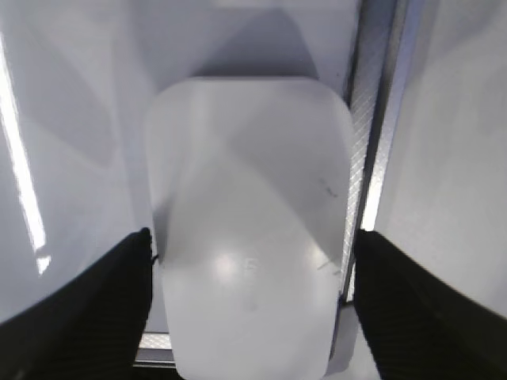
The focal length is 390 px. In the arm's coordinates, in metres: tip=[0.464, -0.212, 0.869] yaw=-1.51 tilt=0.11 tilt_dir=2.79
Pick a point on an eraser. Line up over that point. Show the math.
Eraser: at (249, 222)
Where the gripper would land: (251, 244)
Error right in the picture ≈ -0.002 m
Error up in the picture ≈ 0.008 m
Picture right, in the arm's axes = (cos(yaw), sin(yaw)) = (cos(-1.51), sin(-1.51)) = (0.061, -0.998)
Picture up, in the arm's axes = (-sin(yaw), cos(yaw)) = (0.998, 0.061)
Move = error right × picture right + error up × picture up = -0.002 × (0.061, -0.998) + 0.008 × (0.998, 0.061) = (0.008, 0.002) m
Target = tip + move = (0.464, -0.212) + (0.008, 0.002) = (0.472, -0.210) m
Length of the move = √(0.008² + 0.002²) = 0.008 m
Lined up already (within 0.02 m)? 0.008 < 0.02, so yes
